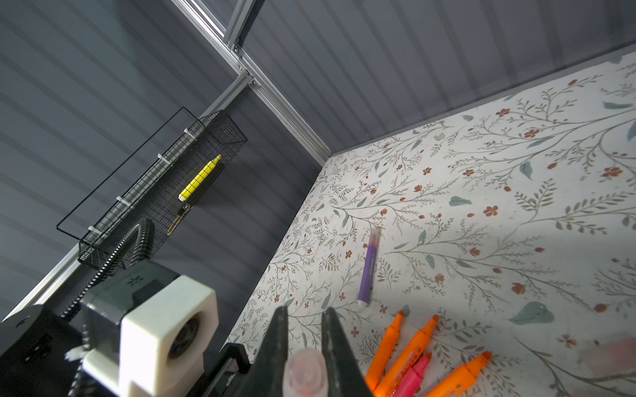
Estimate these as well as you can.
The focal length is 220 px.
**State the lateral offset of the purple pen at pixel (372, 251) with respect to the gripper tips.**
Right by 10.9 centimetres.

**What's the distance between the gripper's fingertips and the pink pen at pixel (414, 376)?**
Around 22.7 centimetres.

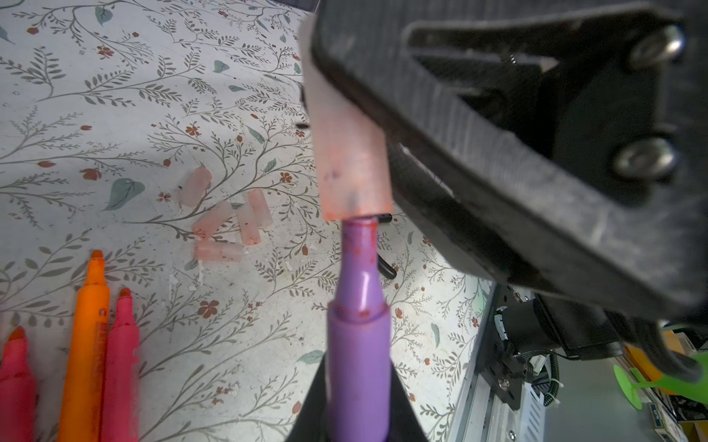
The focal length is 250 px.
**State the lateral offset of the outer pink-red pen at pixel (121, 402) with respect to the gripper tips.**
Left by 12.9 centimetres.

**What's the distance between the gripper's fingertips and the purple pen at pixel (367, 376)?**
Around 5.3 centimetres.

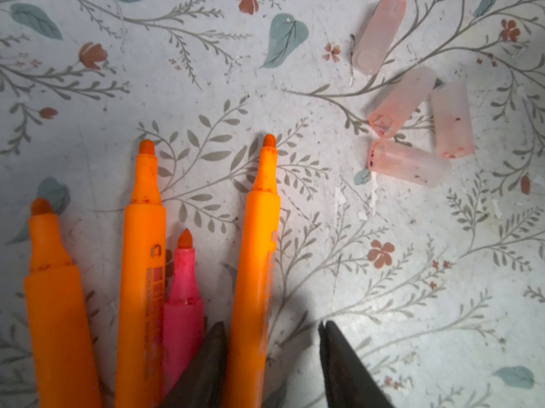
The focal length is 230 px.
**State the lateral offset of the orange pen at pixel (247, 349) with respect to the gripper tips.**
Left by 1.0 centimetres.

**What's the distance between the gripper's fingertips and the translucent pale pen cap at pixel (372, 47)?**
Around 13.7 centimetres.

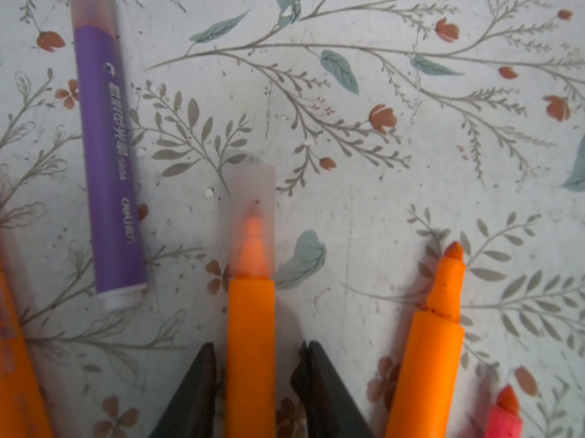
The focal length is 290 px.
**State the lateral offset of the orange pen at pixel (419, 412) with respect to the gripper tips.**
Right by 4.8 centimetres.

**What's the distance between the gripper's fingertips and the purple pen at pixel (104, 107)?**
Around 9.7 centimetres.

